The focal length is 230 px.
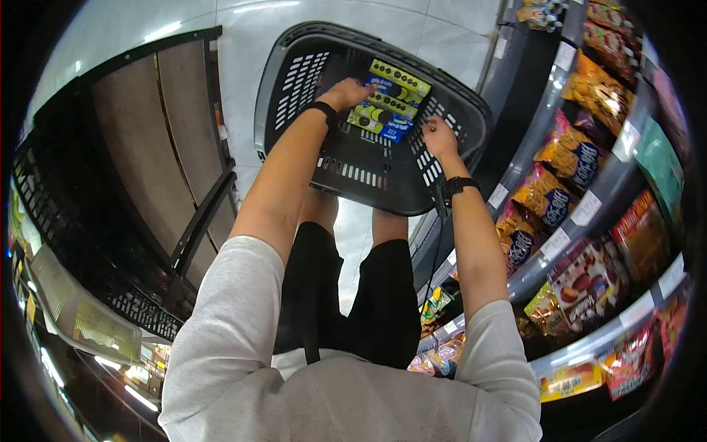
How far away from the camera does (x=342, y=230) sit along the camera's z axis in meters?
1.452

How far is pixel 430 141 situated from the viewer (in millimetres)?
459

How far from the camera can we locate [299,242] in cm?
55.9

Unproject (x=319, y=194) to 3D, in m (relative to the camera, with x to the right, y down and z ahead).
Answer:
(-0.111, -0.086, 0.718)

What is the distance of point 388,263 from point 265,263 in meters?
0.427

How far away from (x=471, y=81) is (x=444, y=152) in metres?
0.554

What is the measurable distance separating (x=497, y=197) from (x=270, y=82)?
72.5 centimetres

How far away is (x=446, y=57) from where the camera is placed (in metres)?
0.608

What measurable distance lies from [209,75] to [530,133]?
1158 millimetres

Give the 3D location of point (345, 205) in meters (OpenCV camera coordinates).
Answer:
(-0.056, -0.095, 1.378)

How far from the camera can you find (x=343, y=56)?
2.214 feet

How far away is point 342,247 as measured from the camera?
1531 mm

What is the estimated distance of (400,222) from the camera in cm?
67.3

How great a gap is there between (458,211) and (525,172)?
0.373 meters

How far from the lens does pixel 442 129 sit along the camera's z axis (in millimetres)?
464

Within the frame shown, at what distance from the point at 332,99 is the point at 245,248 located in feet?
0.969

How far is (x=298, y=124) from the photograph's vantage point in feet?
0.996

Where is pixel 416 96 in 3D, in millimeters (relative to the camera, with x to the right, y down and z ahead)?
(222, -448, 699)

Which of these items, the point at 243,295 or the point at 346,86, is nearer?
the point at 243,295
